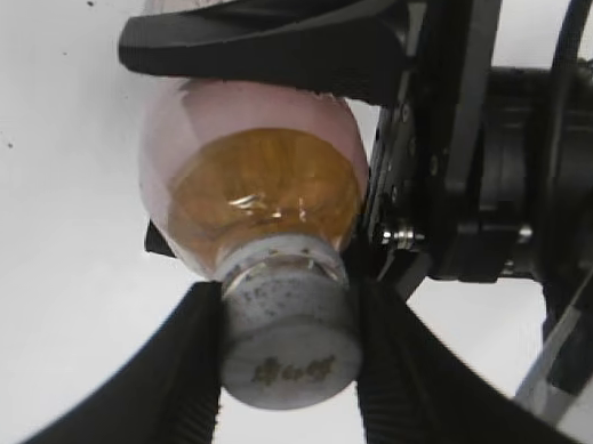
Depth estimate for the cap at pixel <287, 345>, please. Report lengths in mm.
roughly 105 millimetres
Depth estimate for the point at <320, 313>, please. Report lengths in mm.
roughly 105 millimetres
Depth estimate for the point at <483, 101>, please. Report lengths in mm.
roughly 139 millimetres
